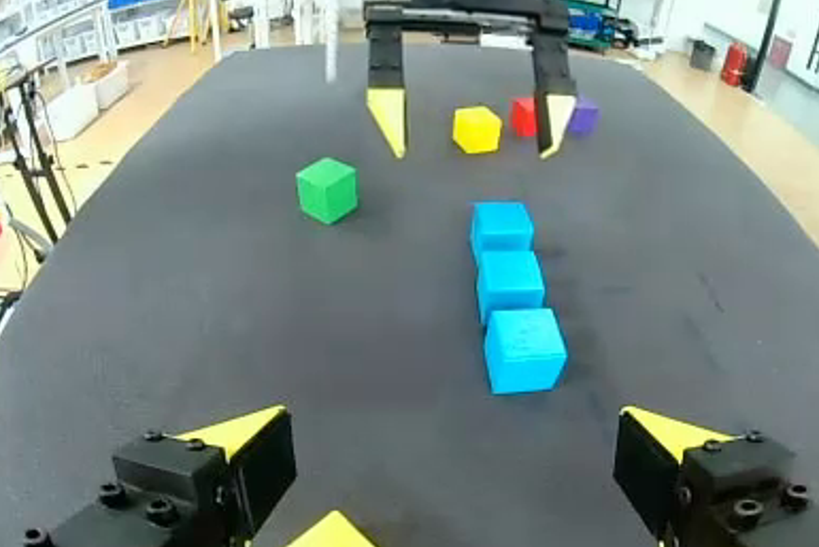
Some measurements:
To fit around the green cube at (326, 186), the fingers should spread 4 centimeters.
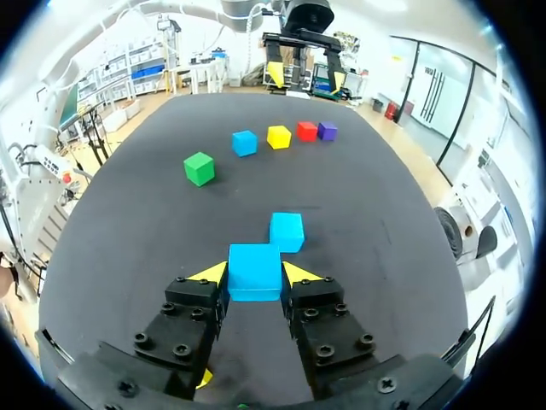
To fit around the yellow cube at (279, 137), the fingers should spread 4 centimeters.
